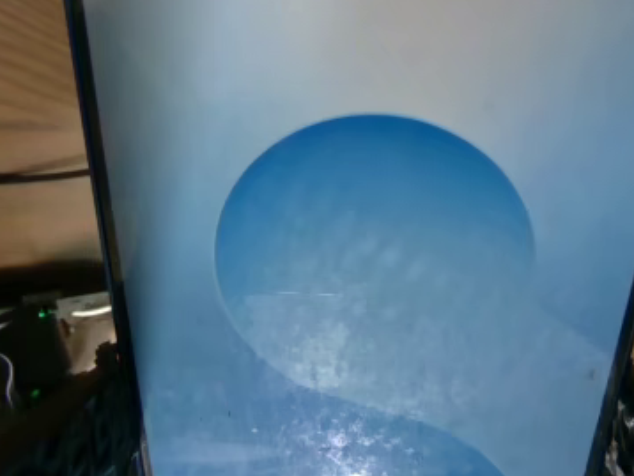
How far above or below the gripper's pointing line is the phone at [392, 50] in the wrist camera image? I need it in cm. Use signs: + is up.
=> +5.7
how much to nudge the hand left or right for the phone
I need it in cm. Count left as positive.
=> -0.4
